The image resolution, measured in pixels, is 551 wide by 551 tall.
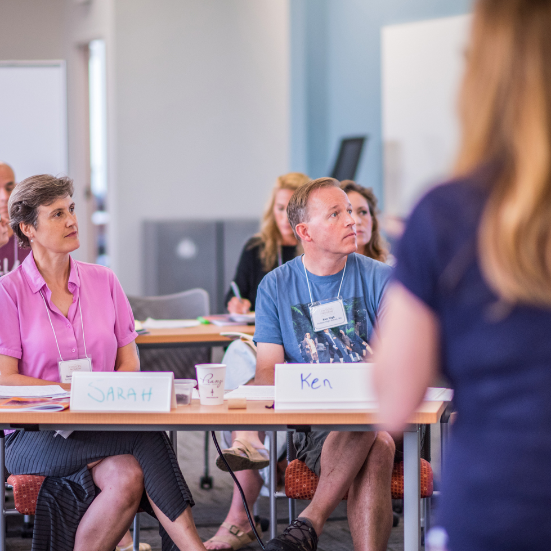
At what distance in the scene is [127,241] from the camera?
1293 centimetres

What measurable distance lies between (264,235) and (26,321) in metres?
3.64

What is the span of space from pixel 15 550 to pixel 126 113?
697cm

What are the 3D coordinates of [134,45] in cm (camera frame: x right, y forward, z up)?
(-107, 1274, 175)

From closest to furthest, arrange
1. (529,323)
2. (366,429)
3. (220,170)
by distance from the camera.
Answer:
(529,323)
(366,429)
(220,170)

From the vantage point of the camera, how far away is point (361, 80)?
40.3 feet

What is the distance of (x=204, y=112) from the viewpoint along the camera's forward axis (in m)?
13.3

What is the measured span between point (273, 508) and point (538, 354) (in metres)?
3.36

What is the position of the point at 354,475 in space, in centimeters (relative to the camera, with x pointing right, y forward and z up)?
(22, 464, -55)

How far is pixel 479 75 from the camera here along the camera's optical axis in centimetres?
189

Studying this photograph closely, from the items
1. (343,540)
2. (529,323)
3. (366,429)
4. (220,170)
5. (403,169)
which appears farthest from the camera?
(220,170)

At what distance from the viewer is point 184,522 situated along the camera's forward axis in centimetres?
449

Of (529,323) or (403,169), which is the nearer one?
(529,323)

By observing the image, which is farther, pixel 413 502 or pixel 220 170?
pixel 220 170

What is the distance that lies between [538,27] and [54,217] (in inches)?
137

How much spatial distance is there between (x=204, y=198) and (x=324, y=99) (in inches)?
48.8

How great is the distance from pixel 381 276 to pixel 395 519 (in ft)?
5.78

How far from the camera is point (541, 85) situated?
1.84 m

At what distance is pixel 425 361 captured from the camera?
2.00m

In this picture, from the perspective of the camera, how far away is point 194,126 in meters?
13.2

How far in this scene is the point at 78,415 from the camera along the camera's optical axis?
13.0ft

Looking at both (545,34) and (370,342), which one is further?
(370,342)

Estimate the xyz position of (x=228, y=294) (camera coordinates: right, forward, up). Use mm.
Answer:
(-251, 8897, -99)
